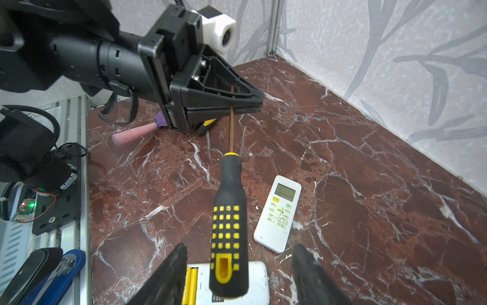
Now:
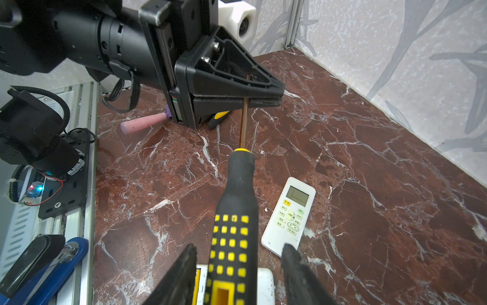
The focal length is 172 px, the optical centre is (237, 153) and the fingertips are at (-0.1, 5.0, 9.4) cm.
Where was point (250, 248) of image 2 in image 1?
[241, 228]
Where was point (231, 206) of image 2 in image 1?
[225, 199]
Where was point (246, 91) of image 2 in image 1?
[231, 102]
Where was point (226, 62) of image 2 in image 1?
[213, 74]
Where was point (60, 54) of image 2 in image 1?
[57, 72]
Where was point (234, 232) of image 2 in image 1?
[229, 218]
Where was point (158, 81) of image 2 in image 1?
[154, 96]
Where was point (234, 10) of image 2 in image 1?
[216, 24]
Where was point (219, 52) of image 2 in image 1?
[206, 68]
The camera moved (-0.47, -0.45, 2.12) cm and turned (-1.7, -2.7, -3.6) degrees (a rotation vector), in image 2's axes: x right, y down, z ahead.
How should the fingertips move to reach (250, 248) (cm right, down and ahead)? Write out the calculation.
Match in image 1: (241, 228)
Lens distortion: small
Without the rotation = (241, 228) rotated by (1.7, 2.7, 3.6) degrees = (245, 222)
Parallax in y = 222 - 248 = -26 px
Pixels from centre = 222 - 153 = 69 px
Depth = (focal length * move down - pixels from centre * move ahead) / parallax = (172 * (-0.45) - 69 * 2.12) / (-26) = (-77.4 - 146.28) / (-26) = -223.68 / (-26) = 8.6 cm
Right of the camera: about 0.7 cm
Down from the camera: about 4.4 cm
From the fingertips = (right, down, depth) - fingertips = (0.7, 4.4, 8.6) - (-0.1, 5.0, 9.4) = (0.8, -0.6, -0.8) cm
Between the fingers? yes
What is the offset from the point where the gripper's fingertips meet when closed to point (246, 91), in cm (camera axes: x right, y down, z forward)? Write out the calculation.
Match in image 1: (231, 102)
Lens distortion: small
Without the rotation = (231, 102) rotated by (1.7, 2.7, 3.6) degrees = (242, 96)
Parallax in y = 96 - 91 = 5 px, too small to triangulate
Estimated depth: about 14.1 cm
Right of the camera: about 0.8 cm
Down from the camera: about -4.7 cm
From the fingertips = (right, down, depth) - fingertips = (0.8, -4.7, 14.1) - (-0.1, 5.0, 9.4) = (0.9, -9.7, 4.7) cm
Between the fingers? no
